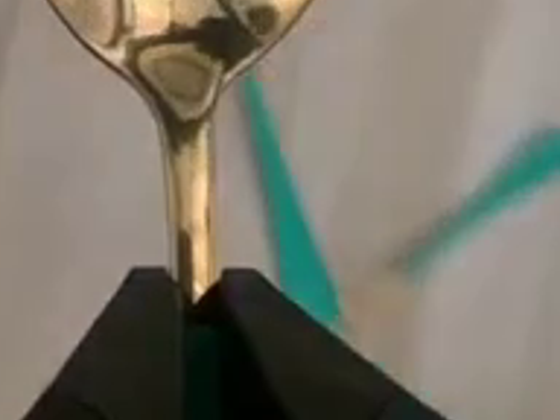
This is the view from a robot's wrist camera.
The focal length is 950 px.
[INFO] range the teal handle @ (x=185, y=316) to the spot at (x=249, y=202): 277 millimetres
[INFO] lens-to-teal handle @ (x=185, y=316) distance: 94 millimetres
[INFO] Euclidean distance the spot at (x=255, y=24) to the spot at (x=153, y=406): 48 millimetres
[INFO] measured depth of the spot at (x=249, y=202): 371 millimetres
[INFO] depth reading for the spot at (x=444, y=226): 401 millimetres
